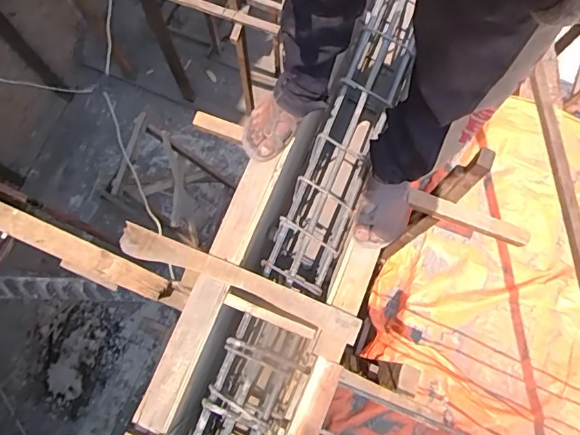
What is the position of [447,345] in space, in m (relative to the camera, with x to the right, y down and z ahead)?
(0.778, 0.632, 2.365)

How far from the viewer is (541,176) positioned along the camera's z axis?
8.435ft

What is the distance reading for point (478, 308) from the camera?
7.871ft

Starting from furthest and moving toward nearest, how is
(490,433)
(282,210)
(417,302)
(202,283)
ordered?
1. (417,302)
2. (490,433)
3. (282,210)
4. (202,283)

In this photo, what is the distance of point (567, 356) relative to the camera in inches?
90.78

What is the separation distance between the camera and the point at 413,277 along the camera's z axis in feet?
8.159

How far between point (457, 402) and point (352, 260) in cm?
157.8

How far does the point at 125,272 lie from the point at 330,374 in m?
0.651

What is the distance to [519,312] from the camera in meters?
2.376

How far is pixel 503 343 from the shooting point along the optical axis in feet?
7.647

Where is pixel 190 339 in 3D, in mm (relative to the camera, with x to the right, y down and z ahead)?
(-204, 251, 982)

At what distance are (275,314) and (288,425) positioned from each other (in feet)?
0.723

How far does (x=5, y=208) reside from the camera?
4.282 feet

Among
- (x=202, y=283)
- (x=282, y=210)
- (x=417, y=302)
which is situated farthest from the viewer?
(x=417, y=302)

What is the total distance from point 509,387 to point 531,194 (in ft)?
3.294

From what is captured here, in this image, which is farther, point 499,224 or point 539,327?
point 539,327

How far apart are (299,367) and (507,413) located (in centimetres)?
163.6

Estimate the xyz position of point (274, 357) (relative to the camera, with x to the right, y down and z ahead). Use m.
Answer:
(-0.033, 0.303, 1.034)

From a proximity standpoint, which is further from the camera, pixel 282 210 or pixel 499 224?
pixel 499 224

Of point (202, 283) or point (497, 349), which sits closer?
point (202, 283)

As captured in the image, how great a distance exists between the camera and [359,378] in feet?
4.516

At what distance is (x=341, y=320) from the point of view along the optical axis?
3.251 feet

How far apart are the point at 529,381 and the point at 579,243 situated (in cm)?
114.7
